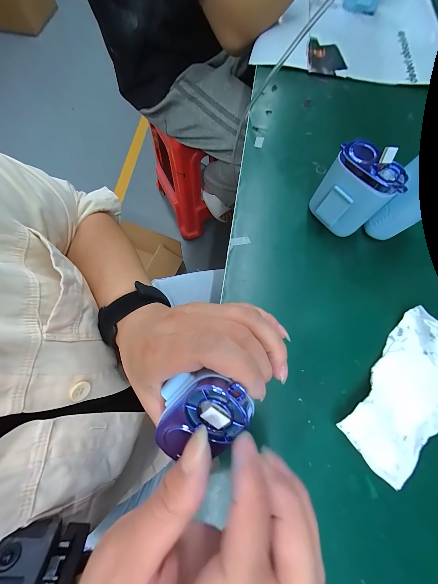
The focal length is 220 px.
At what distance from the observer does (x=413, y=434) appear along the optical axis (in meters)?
0.207

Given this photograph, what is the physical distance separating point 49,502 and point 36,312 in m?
0.124

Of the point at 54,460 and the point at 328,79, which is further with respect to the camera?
the point at 328,79

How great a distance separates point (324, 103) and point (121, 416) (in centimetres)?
50.9

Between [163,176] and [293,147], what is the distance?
0.923 metres

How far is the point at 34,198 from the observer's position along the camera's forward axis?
0.196 metres

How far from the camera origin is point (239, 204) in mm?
280

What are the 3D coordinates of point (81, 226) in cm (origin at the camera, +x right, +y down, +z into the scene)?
(-16.0, -7.6, 25.5)

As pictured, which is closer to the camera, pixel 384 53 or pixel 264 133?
pixel 264 133

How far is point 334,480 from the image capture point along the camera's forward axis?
201mm

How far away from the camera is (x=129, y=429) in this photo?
21.5 centimetres

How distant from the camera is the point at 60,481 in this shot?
149mm

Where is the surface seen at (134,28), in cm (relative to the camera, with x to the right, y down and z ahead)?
(-19.0, -59.4, 49.3)

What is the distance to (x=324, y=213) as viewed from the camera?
25.7 centimetres

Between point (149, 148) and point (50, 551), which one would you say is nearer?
point (50, 551)

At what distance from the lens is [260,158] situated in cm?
31.5

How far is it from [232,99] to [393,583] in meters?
0.757

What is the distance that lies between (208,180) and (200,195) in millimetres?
79

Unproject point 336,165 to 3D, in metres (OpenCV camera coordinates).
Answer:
(0.120, -0.130, 0.224)

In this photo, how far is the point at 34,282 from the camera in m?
0.154

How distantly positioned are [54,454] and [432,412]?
32.1 cm

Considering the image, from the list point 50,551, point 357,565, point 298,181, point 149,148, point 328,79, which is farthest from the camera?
point 149,148

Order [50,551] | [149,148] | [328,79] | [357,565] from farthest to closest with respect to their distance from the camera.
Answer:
[149,148], [328,79], [357,565], [50,551]
